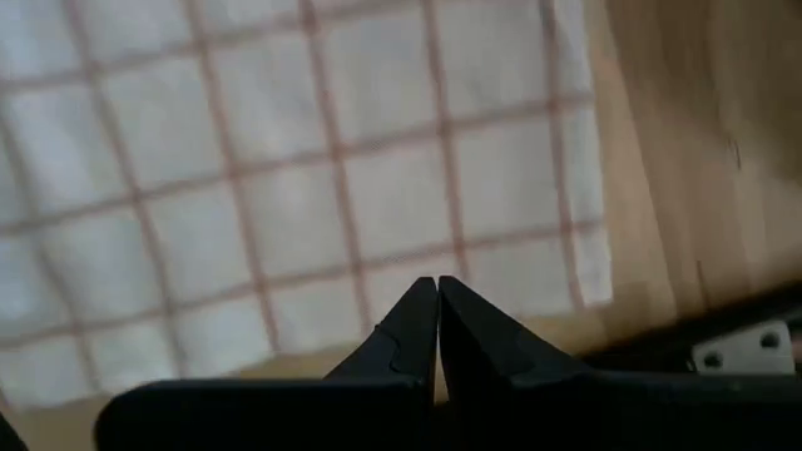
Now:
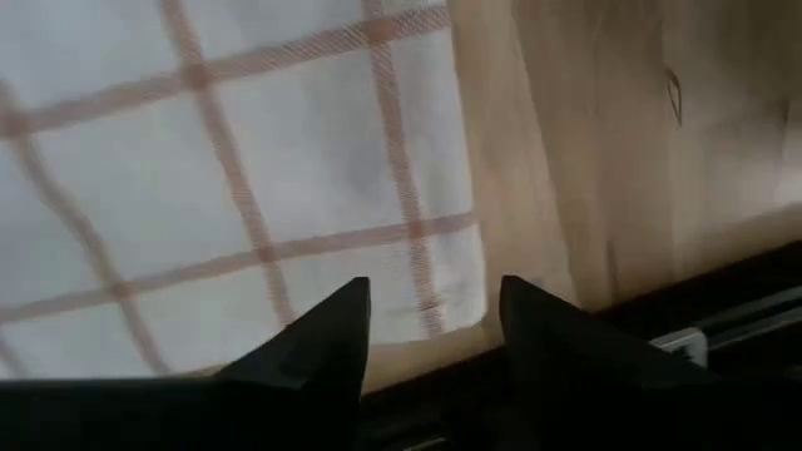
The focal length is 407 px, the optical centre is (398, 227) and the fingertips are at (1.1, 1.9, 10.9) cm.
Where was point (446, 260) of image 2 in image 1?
[586, 251]
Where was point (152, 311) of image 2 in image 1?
[373, 284]
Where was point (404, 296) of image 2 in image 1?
[557, 276]
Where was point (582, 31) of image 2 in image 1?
[671, 106]
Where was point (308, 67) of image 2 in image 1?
[510, 123]
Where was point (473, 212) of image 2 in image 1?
[604, 219]
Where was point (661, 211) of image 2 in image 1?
[733, 234]
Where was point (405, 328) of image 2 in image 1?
[554, 305]
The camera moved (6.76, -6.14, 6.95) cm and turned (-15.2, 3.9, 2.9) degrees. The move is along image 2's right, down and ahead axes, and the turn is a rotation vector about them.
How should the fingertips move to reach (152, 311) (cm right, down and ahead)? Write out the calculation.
In image 1: (373, 284)
Lens distortion: small
Without the rotation = (373, 284) rotated by (15.2, -3.9, -2.9) degrees = (345, 177)
Disparity in x = 345 - 152 = 193 px
Pixels from centre = 345 - 398 = -53 px
Depth = (focal length * move right - pixels from centre * move ahead) / disparity = (407 * 6.76 - (-53) * 6.95) / 193 = (2751.32 - (-368.35)) / 193 = 3119.67 / 193 = 16.2 cm
Right of the camera = (x - centre x) * depth / focal length = (152 - 398) * 16.2 / 407 = -9.8 cm
Down from the camera = (y - centre y) * depth / focal length = (311 - 227) * 16.2 / 407 = 3.3 cm
From the fingertips = (right, down, depth) - fingertips = (-9.8, 3.3, 16.2) - (1.1, 1.9, 10.9) = (-10.9, 1.4, 5.3) cm
Is that point where the fingertips would close? no
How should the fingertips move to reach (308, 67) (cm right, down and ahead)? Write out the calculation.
In image 1: (510, 123)
Lens distortion: small
Without the rotation = (510, 123) rotated by (15.2, -3.9, -2.9) degrees = (483, -6)
Disparity in x = 483 - 308 = 175 px
Pixels from centre = 483 - 398 = 85 px
Depth = (focal length * move right - pixels from centre * move ahead) / disparity = (407 * 6.76 - 85 * 6.95) / 175 = (2751.32 - 590.75) / 175 = 2160.57 / 175 = 12.3 cm
Right of the camera = (x - centre x) * depth / focal length = (308 - 398) * 12.3 / 407 = -2.7 cm
Down from the camera = (y - centre y) * depth / focal length = (67 - 227) * 12.3 / 407 = -4.8 cm
From the fingertips = (right, down, depth) - fingertips = (-2.7, -4.8, 12.3) - (1.1, 1.9, 10.9) = (-3.8, -6.7, 1.4) cm
Is that point where the fingertips would close? no
